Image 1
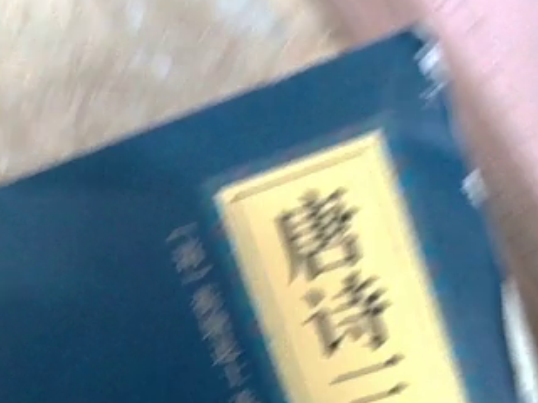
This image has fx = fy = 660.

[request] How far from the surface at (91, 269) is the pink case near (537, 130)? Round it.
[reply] Estimated: 0.11 metres.
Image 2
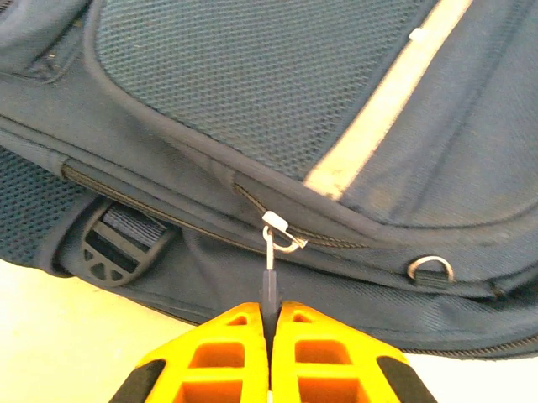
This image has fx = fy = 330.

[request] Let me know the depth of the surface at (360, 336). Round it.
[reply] It's roughly 0.07 metres from the lens.
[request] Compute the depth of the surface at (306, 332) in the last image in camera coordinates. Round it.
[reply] Estimated at 0.07 metres.
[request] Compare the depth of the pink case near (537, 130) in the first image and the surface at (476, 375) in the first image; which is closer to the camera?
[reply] The closer one is the surface at (476, 375) in the first image.
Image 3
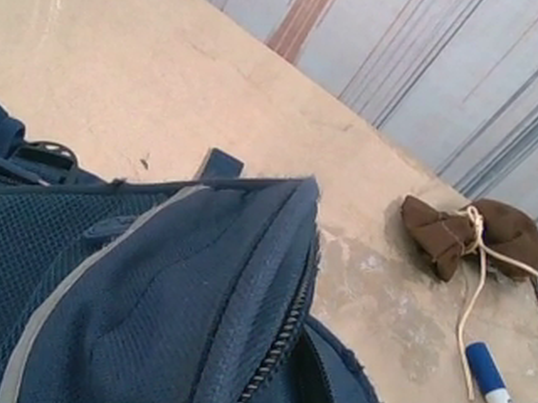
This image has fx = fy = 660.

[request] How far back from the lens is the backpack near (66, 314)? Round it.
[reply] About 0.15 metres.
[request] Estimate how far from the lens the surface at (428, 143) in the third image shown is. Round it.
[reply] Estimated at 0.64 metres.
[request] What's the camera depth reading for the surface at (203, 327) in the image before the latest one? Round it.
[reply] I'd say 0.08 metres.
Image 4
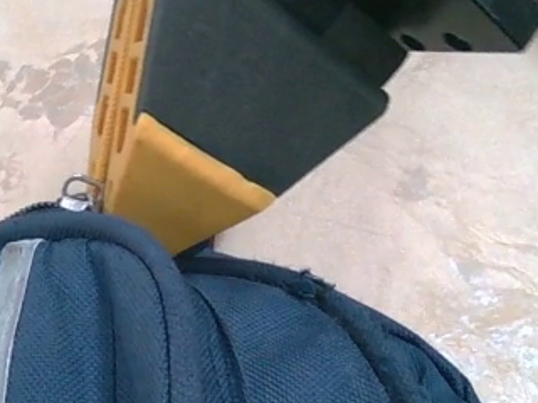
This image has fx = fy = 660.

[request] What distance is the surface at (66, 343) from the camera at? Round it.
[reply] I'd estimate 0.11 metres.
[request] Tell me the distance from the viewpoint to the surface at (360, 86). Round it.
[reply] Close to 0.14 metres.
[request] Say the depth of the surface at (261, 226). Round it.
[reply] Approximately 0.31 metres.
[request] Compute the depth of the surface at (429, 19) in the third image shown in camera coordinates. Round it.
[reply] About 0.59 metres.
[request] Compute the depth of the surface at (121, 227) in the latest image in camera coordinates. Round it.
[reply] Around 0.12 metres.
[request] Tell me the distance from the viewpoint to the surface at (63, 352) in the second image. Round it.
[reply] 0.16 metres, roughly.
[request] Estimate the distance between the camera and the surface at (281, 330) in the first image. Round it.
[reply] Around 0.12 metres.
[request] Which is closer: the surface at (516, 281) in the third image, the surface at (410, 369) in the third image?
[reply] The surface at (410, 369) in the third image is closest.
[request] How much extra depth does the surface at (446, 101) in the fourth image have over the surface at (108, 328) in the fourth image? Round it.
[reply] I'd say 0.25 metres.
